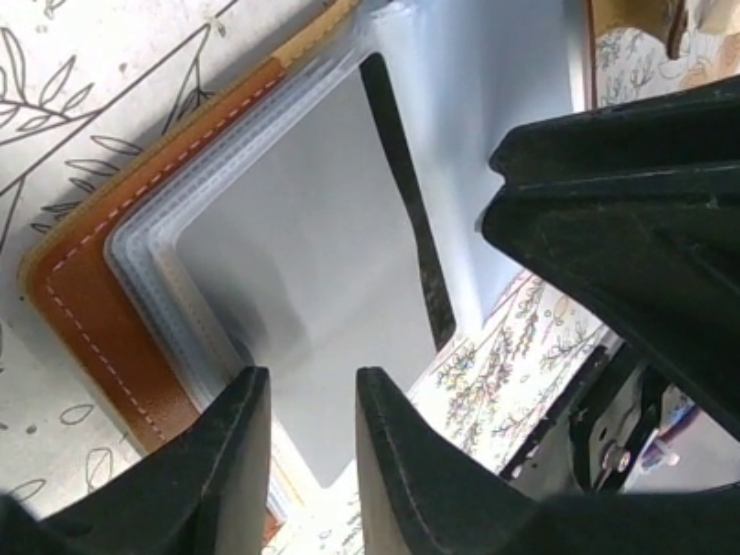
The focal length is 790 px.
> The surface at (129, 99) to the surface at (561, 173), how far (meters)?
roughly 0.099m
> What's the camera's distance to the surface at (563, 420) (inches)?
roughly 12.5in
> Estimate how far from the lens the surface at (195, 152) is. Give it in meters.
roughly 0.129m
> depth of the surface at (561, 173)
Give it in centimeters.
roughly 18.0cm
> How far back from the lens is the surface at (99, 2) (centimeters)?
roughly 11.3cm
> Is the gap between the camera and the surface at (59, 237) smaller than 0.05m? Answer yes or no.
no
